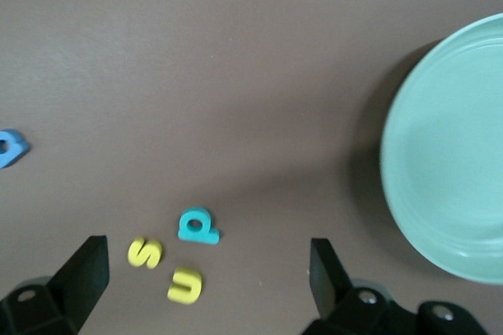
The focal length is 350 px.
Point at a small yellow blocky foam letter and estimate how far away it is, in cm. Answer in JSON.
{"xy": [184, 291], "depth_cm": 27.3}
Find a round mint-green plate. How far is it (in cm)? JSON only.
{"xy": [451, 151], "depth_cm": 26.7}
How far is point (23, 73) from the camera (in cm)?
25.7
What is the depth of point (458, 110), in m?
0.26
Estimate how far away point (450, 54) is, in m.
0.25
